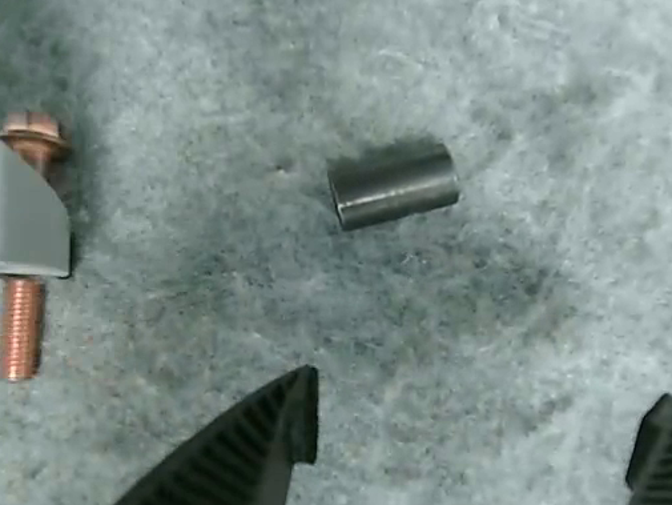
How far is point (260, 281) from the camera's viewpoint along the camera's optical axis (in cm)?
16.8

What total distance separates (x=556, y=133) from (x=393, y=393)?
0.293ft

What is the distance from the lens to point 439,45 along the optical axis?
18.4cm

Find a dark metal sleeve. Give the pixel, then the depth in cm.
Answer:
(391, 183), 16.2 cm

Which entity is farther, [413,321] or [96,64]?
[96,64]

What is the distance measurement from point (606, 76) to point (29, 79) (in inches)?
6.81

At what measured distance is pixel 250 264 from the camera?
0.557 ft

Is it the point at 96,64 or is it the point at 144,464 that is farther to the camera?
the point at 96,64

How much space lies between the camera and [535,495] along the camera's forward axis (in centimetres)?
15.0

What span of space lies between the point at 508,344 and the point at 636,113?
8.0cm

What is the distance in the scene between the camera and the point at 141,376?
0.537ft

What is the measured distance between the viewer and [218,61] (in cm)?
18.6

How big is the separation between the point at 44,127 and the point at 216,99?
0.158ft

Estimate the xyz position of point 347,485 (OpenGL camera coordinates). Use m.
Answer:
(0.003, -0.060, -0.153)

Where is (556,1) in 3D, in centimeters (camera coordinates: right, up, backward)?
(6.8, 7.7, -18.6)

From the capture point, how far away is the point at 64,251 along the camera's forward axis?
0.518 feet

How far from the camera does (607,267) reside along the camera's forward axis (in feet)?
0.540
